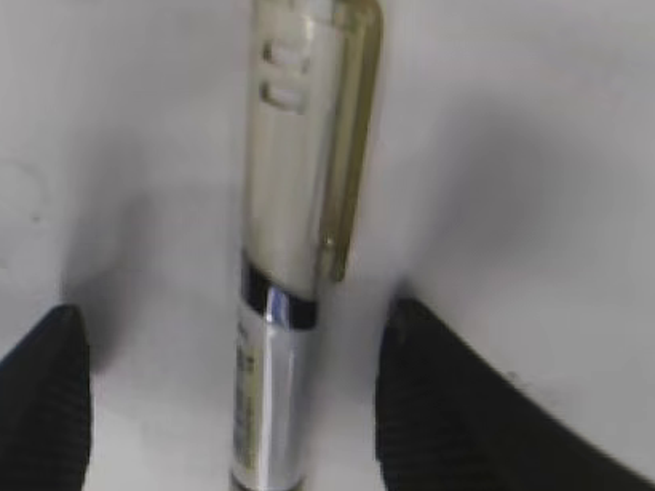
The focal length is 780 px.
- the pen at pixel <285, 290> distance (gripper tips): 22 mm.
